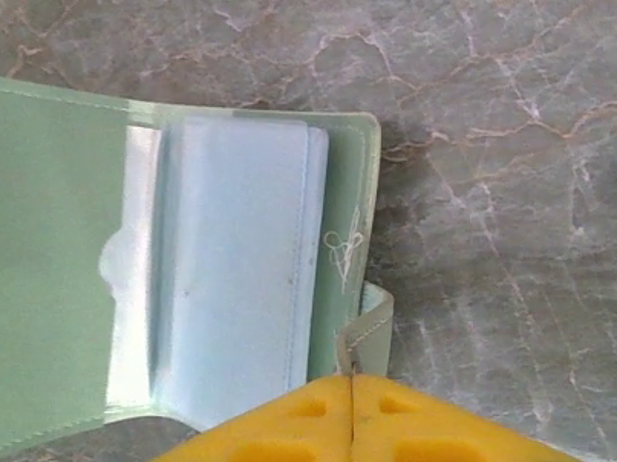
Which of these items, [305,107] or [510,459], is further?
[305,107]

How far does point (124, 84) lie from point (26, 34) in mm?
58

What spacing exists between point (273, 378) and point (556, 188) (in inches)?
3.64

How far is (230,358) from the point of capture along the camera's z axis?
0.593ft

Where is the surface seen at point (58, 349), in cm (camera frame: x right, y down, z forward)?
(-7.3, 3.5, 18.5)

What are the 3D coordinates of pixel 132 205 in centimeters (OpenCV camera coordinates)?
(-5.5, -0.8, 19.4)

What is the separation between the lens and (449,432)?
0.073 metres

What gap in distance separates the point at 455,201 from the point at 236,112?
0.075 metres

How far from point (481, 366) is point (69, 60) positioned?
0.180m

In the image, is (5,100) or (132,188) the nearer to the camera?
(5,100)

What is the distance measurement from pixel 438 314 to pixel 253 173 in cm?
6.4

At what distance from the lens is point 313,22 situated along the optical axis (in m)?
0.171

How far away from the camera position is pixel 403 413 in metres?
0.079

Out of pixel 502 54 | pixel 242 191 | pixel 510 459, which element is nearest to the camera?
pixel 510 459

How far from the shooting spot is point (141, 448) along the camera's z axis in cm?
22.0

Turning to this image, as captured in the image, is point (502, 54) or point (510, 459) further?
point (502, 54)

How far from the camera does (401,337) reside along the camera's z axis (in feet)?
0.542

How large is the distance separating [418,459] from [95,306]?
0.466 feet

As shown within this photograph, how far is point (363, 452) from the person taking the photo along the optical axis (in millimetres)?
70

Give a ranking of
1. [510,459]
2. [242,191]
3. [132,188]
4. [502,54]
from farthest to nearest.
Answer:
[132,188] > [242,191] > [502,54] > [510,459]

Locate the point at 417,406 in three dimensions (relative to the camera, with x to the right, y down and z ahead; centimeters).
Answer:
(1.5, 2.3, 8.1)

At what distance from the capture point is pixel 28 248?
0.171 meters

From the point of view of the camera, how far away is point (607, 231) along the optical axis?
0.449 ft
